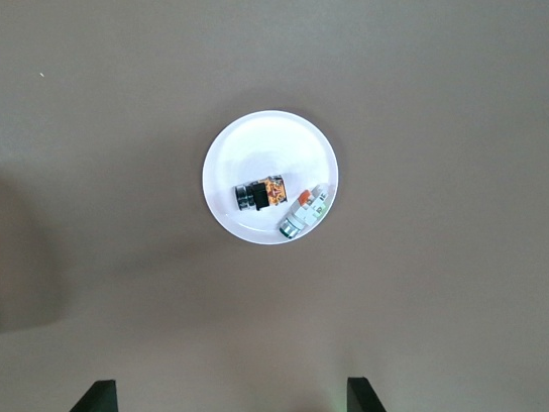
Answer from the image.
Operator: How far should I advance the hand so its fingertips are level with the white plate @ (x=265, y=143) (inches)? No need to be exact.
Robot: 15 inches
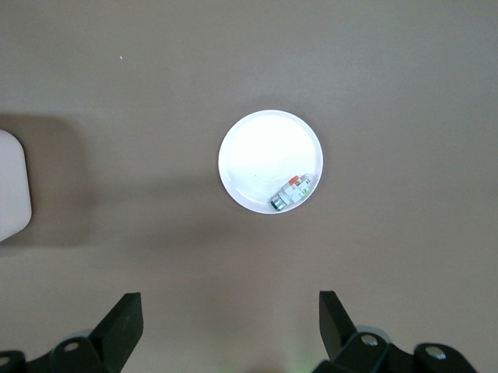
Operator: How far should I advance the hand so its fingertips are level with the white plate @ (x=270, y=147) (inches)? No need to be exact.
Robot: 15 inches
